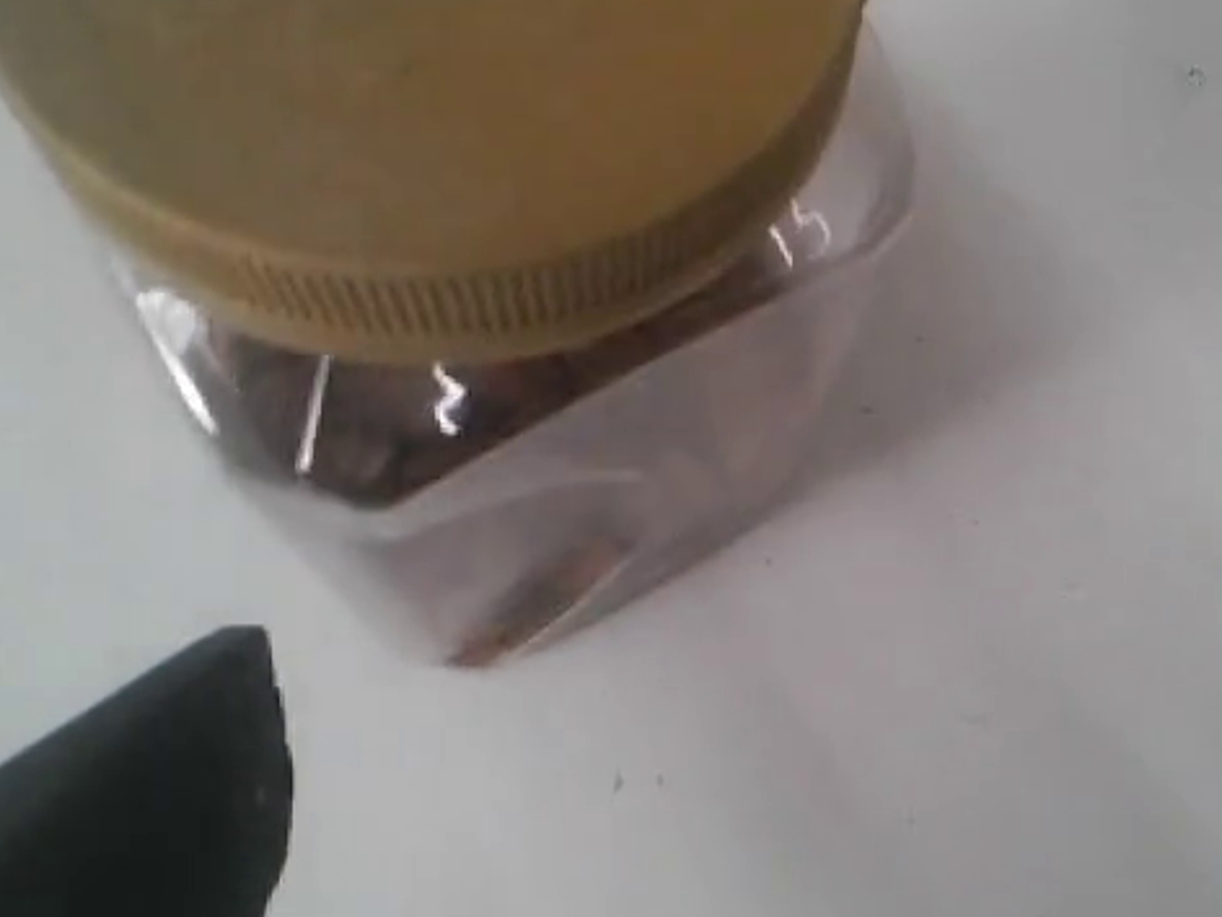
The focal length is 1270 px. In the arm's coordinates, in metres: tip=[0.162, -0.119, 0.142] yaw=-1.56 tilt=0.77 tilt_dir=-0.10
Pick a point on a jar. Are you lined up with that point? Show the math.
Jar: pixel (480, 141)
Going straight down, the gripper lands at: (699, 832)
Gap right in the picture ≈ -0.031 m
Gap up in the picture ≈ 0.051 m
Picture right, in the arm's axes = (cos(yaw), sin(yaw)) = (cos(-1.56), sin(-1.56)) = (0.011, -1.000)
Picture up, in the arm's axes = (-sin(yaw), cos(yaw)) = (1.000, 0.011)
Move = gap right × picture right + gap up × picture up = -0.031 × (0.011, -1.000) + 0.051 × (1.000, 0.011) = (0.051, 0.032) m
New position = tip + move = (0.162, -0.119) + (0.051, 0.032) = (0.213, -0.087) m
Distance to move = √(0.051² + 0.032²) = 0.060 m
Lined up (within 0.02 m)? 0.060 ≥ 0.02, so no
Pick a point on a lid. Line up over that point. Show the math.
Lid: pixel (423, 86)
Going straight down, the gripper lands at: (699, 832)
Gap right in the picture ≈ -0.037 m
Gap up in the picture ≈ 0.056 m
Picture right, in the arm's axes = (cos(yaw), sin(yaw)) = (cos(-1.56), sin(-1.56)) = (0.011, -1.000)
Picture up, in the arm's axes = (-sin(yaw), cos(yaw)) = (1.000, 0.011)
Move = gap right × picture right + gap up × picture up = -0.037 × (0.011, -1.000) + 0.056 × (1.000, 0.011) = (0.056, 0.038) m
New position = tip + move = (0.162, -0.119) + (0.056, 0.038) = (0.218, -0.081) m
Distance to move = √(0.056² + 0.038²) = 0.068 m
Lined up before moving (within 0.02 m)? 0.068 ≥ 0.02, so no
